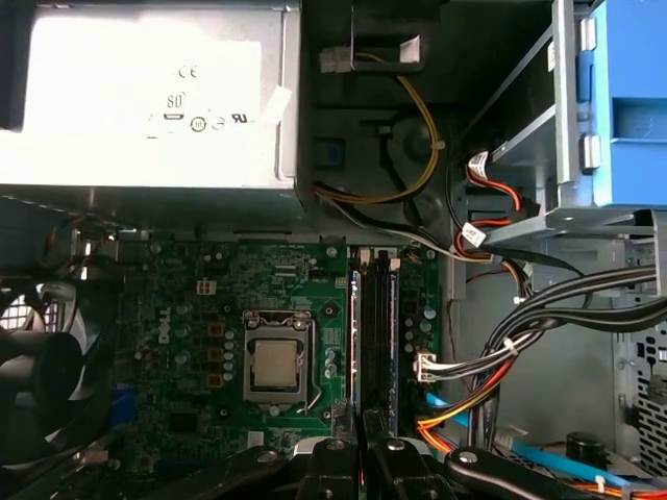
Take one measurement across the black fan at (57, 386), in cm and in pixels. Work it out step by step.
Actual span ≈ 8.9 cm
Edge pixels: (57, 282), (57, 455)
Span in pixels = 455 - 282 = 173 px
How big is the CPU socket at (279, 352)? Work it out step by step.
Actual span ≈ 6.7 cm
Edge pixels: (279, 311), (279, 406)
Span in pixels = 406 - 311 = 95 px
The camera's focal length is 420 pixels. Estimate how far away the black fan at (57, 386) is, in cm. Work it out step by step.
Distance from the camera = focal length × actual span / span in pixels = 420 × 8.9 / 173 = 21.6 cm
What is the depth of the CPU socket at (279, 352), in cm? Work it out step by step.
Distance from the camera = focal length × actual span / span in pixels = 420 × 6.7 / 95 = 29.6 cm
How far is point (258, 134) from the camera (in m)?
0.168
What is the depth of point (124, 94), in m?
0.170
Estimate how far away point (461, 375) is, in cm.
25.6
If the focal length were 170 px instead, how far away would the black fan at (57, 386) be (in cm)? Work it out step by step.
Distance from the camera = focal length × actual span / span in pixels = 170 × 8.9 / 173 = 8.7 cm
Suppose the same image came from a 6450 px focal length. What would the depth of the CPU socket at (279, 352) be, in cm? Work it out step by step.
Distance from the camera = focal length × actual span / span in pixels = 6450 × 6.7 / 95 = 454.9 cm
